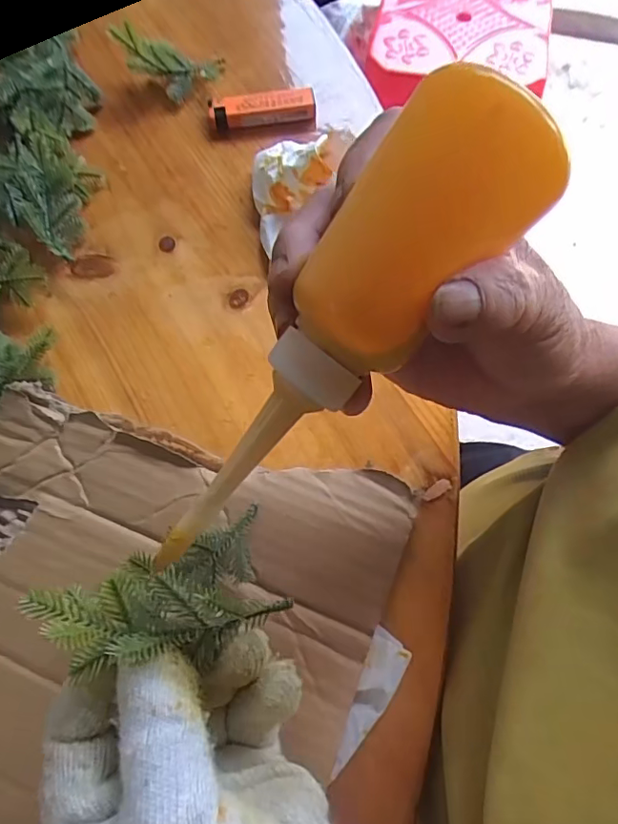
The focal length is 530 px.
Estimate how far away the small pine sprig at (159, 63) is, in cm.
42.2
